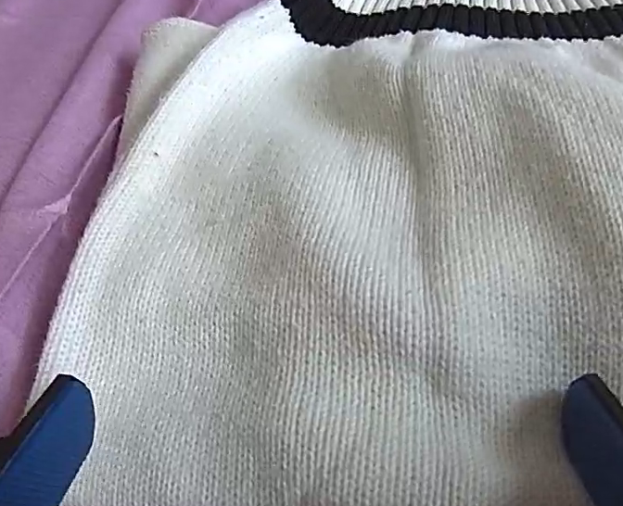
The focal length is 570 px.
distance camera to point (180, 281) (centimetres) = 15.4
distance camera to point (440, 158) (centimetres) = 15.2
distance camera to point (273, 1) (centimetres) = 21.7
distance camera to point (52, 428) (centimetres) = 9.5
distance camera to point (145, 6) (centimetres) = 29.7
distance camera to point (583, 234) (centimetres) = 12.0
